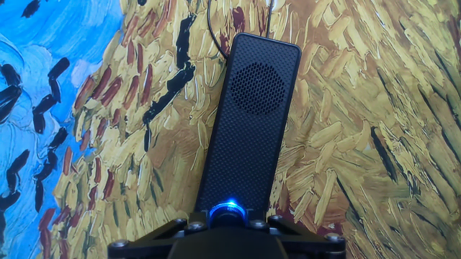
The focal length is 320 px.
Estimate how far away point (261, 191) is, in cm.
26.6
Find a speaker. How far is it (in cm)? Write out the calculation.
Location: (263, 61)
Opposite edges: (215, 121), (282, 136)
Apparent span = √((282 - 215)² + (136 - 121)²) = 69 px
True span ≈ 5.6 cm
Distance = focal length · true span / apparent span = 320 · 5.6 / 69 = 26.0 cm
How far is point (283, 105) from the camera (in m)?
0.268
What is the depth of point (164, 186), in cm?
31.0
